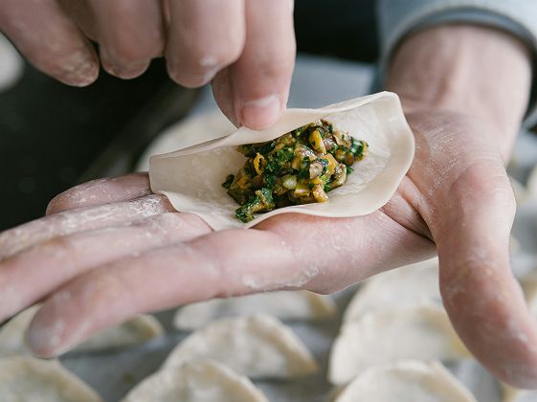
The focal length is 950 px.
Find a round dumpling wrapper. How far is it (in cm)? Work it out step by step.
Location: (345, 201)
Edge pixels: (151, 186), (413, 142)
Size in pixels = √((413 − 151)² + (186 − 142)²) = 266 px
True size ≈ 8.6 cm
Distance = focal length × true size / size in pixels = 950 × 8.6 / 266 = 30.7 cm
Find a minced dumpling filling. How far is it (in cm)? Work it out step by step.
Location: (293, 169)
Edge pixels: (230, 194), (364, 141)
Size in pixels = √((364 − 230)² + (194 − 141)²) = 144 px
True size ≈ 4.5 cm
Distance = focal length × true size / size in pixels = 950 × 4.5 / 144 = 29.7 cm
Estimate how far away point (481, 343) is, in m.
0.241
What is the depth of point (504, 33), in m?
0.382
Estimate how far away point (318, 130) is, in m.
0.301
